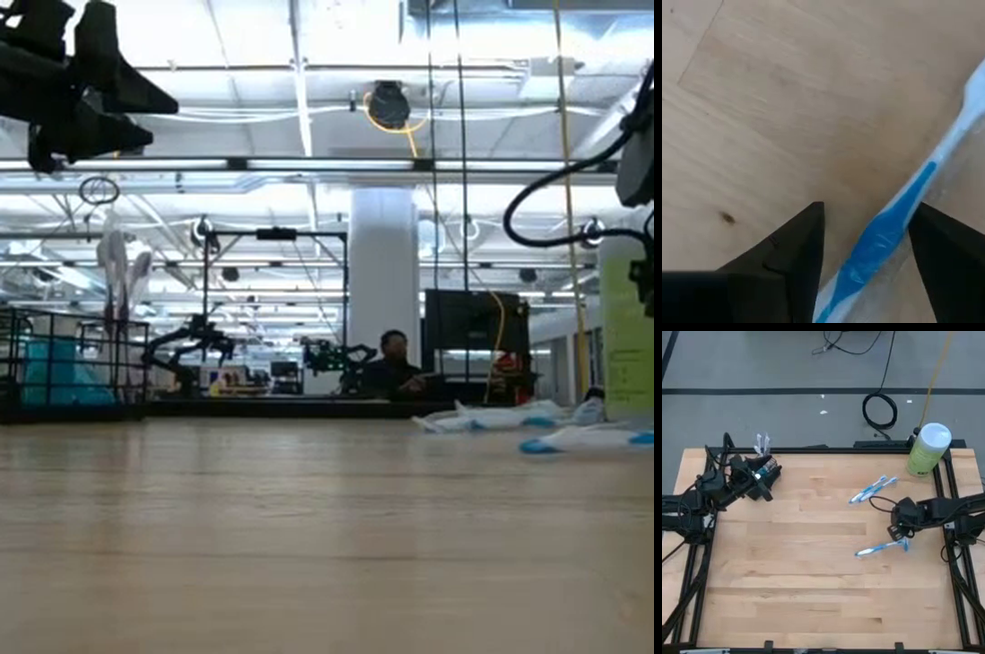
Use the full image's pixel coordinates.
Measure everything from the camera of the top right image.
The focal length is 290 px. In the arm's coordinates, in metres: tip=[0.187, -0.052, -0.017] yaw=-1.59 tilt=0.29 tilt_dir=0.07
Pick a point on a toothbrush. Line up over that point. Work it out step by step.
Toothbrush: pixel (926, 179)
Going straight down, the gripper lands at: (866, 211)
Error right in the image ≈ 0.022 m
Error up in the image ≈ 0.012 m
Image right, in the arm's axes = (cos(yaw), sin(yaw)) = (cos(-1.59), sin(-1.59)) = (-0.019, -1.000)
Image up, in the arm's axes = (-sin(yaw), cos(yaw)) = (1.000, -0.019)
Move = error right × image right + error up × image up = 0.022 × (-0.019, -1.000) + 0.012 × (1.000, -0.019) = (0.012, -0.022) m
Goal = tip + move = (0.187, -0.052) + (0.012, -0.022) = (0.199, -0.074) m
Distance to move = √(0.012² + (-0.022)²) = 0.025 m
Already lined up (within 0.02 m)? 0.025 ≥ 0.02, so no
